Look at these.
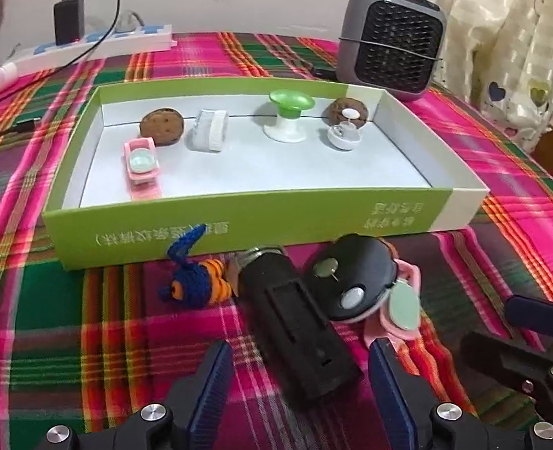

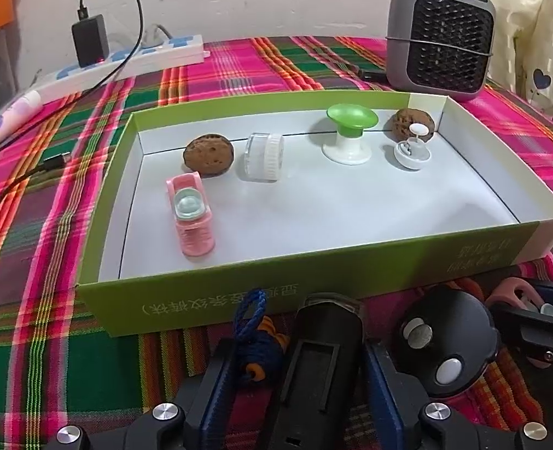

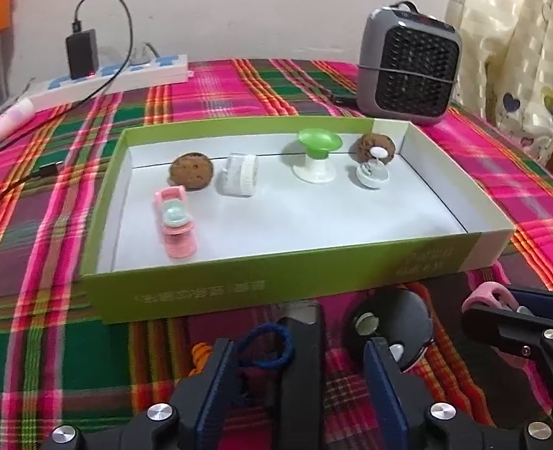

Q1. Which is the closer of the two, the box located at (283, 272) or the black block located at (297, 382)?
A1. Closer: the black block

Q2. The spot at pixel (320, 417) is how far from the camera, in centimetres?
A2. Roughly 10.6 centimeters.

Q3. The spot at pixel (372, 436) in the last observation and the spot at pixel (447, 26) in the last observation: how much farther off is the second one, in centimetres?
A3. 17.3 centimeters more distance.

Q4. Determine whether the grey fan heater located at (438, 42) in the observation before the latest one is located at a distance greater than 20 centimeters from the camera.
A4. yes

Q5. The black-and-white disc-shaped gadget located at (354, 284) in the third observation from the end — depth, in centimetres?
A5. I'd estimate 13.0 centimeters.

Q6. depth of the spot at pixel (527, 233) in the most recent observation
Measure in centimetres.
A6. Roughly 23.1 centimeters.

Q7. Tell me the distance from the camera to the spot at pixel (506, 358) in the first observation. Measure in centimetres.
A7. 10.4 centimeters from the camera.

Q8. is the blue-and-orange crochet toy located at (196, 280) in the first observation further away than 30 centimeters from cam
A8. no

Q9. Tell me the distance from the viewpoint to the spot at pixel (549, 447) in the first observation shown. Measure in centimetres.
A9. About 4.5 centimeters.

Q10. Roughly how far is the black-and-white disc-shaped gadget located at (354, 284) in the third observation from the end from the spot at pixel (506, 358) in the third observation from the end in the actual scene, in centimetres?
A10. roughly 7.2 centimeters

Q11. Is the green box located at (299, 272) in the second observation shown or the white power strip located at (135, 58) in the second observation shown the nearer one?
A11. The green box is in front.

